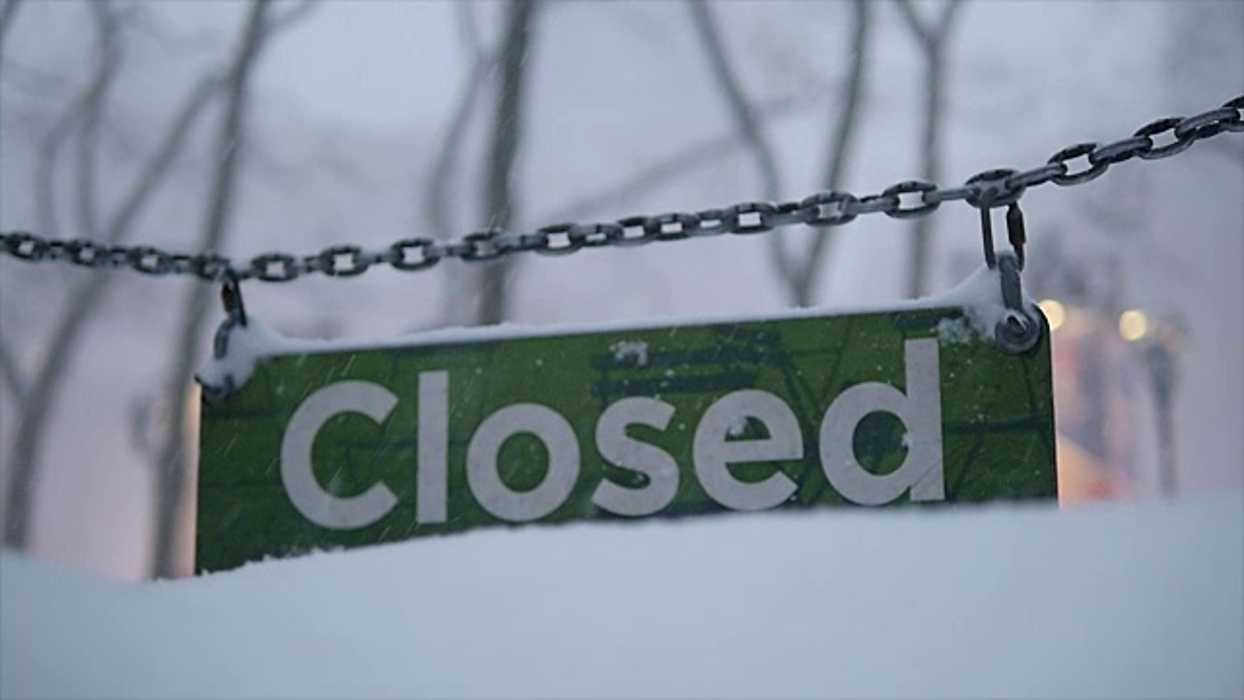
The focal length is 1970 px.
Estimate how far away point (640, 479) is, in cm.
120.7
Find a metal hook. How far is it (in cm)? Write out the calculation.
Pixel: (1007, 273)
Opposite edges: (990, 193), (1019, 352)
Span in pixels = √((1019 − 990)² + (352 − 193)²) = 162 px
Real span ≈ 9.5 cm
Distance from the camera = focal length × real span / span in pixels = 1970 × 9.5 / 162 = 115.5 cm
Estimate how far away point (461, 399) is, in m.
1.245
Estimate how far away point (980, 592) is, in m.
1.022
